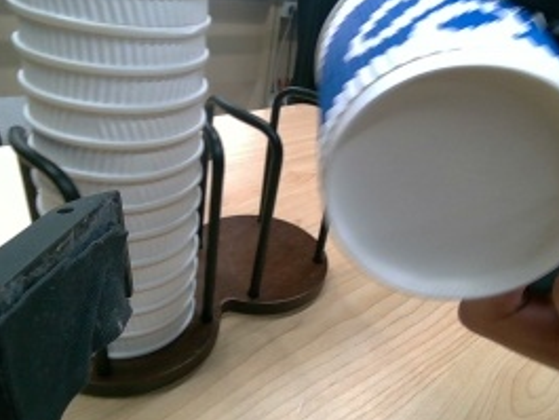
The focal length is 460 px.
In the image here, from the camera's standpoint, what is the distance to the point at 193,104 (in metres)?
0.204

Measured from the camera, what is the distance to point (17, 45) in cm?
18.3

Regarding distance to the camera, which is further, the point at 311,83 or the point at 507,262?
the point at 311,83

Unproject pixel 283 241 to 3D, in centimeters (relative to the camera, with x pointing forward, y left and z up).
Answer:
(36.6, -0.4, -2.5)

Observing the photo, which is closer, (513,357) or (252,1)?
(513,357)

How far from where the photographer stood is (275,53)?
77.31 inches

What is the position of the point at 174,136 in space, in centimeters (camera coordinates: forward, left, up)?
(20.2, 4.6, 3.2)

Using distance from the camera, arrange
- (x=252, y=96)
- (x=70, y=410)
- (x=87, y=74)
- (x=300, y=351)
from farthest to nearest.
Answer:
(x=252, y=96), (x=300, y=351), (x=70, y=410), (x=87, y=74)

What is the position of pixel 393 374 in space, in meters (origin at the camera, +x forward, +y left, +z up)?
(0.280, -0.071, -0.102)

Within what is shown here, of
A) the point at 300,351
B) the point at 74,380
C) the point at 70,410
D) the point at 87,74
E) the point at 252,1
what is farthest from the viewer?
the point at 252,1

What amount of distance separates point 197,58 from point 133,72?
0.032 metres

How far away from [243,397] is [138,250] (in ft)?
0.336

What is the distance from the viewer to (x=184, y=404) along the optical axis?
0.248 meters

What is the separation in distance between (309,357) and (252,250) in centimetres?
9.8

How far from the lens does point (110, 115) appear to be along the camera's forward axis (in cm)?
18.5

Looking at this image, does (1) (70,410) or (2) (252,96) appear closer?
(1) (70,410)

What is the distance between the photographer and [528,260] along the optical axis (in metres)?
0.110

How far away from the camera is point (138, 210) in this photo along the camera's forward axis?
0.208 meters

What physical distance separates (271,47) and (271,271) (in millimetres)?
1766

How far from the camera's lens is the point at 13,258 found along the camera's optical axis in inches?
2.57

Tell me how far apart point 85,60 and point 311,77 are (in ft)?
4.932

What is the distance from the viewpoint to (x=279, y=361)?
27.9 centimetres

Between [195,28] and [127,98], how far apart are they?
0.130 feet
